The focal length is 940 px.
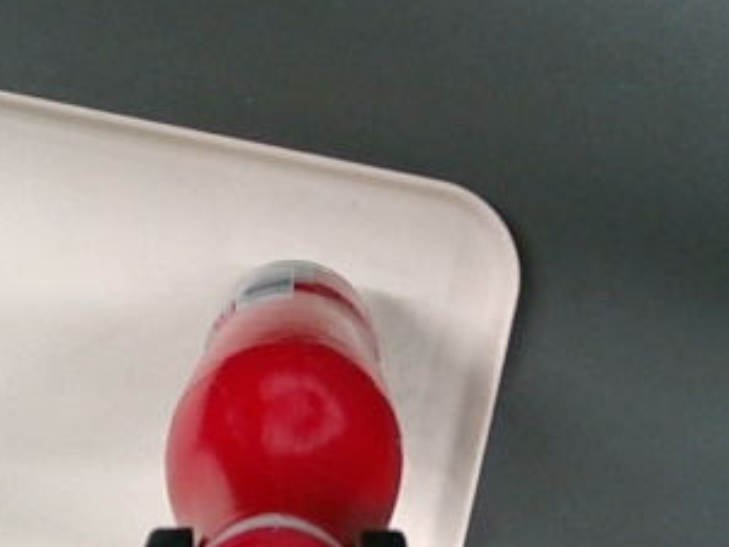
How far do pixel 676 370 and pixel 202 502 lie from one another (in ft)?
0.768

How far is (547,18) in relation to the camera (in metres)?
0.351

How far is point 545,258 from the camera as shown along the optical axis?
0.352m

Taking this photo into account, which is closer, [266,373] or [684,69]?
[266,373]

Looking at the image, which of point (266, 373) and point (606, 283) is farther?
point (606, 283)

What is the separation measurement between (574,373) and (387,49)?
0.139m

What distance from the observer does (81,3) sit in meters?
0.351

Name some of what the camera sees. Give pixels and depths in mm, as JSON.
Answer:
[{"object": "bottle", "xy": [283, 433], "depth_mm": 170}]

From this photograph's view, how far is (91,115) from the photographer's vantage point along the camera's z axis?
1.150ft

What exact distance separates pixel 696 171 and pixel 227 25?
18.3 cm

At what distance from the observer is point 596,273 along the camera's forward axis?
352 millimetres

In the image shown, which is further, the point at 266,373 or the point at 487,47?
the point at 487,47

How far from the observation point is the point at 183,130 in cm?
34.9

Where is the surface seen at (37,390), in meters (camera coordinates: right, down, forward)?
(-0.124, 0.044, 0.351)

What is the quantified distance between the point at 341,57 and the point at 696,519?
21.7 centimetres

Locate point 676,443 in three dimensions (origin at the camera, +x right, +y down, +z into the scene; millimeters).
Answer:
(115, 63, 352)

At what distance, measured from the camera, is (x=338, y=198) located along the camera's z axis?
35.1cm

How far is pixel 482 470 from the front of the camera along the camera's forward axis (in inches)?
13.89
